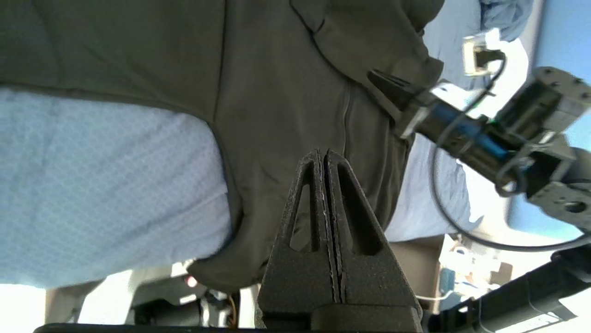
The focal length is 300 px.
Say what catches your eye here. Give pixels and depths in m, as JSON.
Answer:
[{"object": "garment", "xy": [276, 93], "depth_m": 0.402}]

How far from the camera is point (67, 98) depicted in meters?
0.246

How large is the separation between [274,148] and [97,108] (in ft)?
0.669

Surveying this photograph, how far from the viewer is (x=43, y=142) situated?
0.797 ft

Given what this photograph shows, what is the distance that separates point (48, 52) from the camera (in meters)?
0.232

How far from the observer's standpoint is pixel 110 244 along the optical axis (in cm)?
30.4

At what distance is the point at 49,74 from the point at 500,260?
1797 millimetres

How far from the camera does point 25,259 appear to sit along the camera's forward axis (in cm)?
26.3

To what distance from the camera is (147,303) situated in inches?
27.73

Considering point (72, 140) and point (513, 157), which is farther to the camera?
point (513, 157)

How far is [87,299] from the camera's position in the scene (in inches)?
23.46

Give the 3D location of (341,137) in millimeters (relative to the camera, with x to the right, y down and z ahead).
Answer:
(79, -59, 525)

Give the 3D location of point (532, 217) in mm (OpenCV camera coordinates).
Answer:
(1112, 216, 1414)

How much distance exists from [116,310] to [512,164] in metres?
0.747

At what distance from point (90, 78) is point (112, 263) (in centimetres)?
19.0

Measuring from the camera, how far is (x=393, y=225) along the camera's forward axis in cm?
83.7

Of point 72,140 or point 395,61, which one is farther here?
point 395,61
